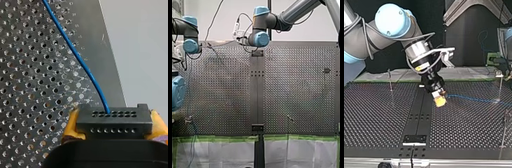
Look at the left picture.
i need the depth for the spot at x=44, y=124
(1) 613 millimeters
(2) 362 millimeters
2
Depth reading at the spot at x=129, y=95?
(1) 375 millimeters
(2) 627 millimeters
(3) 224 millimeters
1
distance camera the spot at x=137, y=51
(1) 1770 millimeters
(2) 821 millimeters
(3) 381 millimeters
3
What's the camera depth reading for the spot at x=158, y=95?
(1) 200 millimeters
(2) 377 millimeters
2
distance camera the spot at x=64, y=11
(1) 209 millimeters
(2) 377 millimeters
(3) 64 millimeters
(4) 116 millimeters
2
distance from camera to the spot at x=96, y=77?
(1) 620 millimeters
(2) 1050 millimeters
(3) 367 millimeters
3
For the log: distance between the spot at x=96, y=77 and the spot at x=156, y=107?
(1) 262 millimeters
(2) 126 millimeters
2
